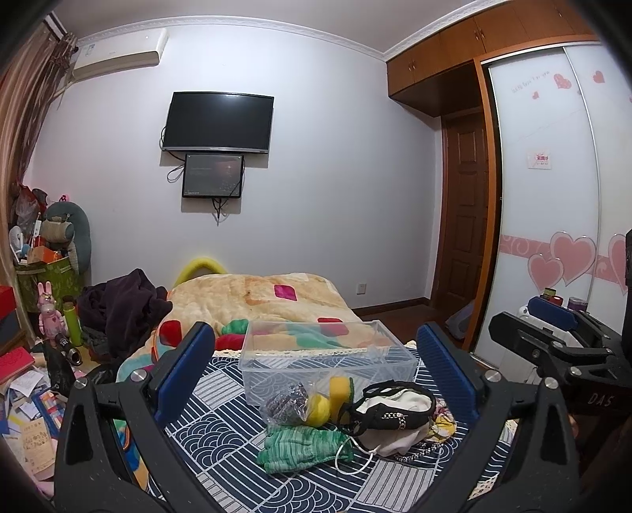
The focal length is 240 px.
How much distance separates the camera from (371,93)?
1.744 metres

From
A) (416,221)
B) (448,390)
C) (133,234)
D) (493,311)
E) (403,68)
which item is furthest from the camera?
(416,221)

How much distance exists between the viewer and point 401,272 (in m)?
2.212

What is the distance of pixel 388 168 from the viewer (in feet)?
6.358

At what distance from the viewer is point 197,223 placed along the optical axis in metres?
1.450

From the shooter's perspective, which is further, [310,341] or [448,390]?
[310,341]

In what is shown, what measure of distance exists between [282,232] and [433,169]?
5.501ft

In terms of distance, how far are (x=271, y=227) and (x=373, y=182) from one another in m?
0.915

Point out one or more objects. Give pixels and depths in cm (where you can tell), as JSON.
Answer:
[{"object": "yellow sponge", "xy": [341, 393], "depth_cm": 26.2}, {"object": "green knitted cloth", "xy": [300, 444], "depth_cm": 20.9}, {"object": "clear plastic bin", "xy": [328, 351]}, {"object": "television", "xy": [218, 122], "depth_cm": 130.8}, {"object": "yellow ball", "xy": [319, 409], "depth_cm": 25.9}, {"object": "black-trimmed bag", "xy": [389, 412], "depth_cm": 21.7}]

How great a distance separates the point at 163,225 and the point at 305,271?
1.073 metres

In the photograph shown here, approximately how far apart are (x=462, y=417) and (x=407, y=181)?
2251 millimetres

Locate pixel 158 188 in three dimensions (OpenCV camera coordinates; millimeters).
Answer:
(-1022, -434, 1297)

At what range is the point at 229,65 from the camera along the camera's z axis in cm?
128.3

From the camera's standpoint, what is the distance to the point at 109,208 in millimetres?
1165

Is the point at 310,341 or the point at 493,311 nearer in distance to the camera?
the point at 310,341

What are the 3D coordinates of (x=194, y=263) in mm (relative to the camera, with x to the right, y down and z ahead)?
(-799, 57, 1462)

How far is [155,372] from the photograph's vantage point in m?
0.068

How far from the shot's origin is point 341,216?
1844 mm
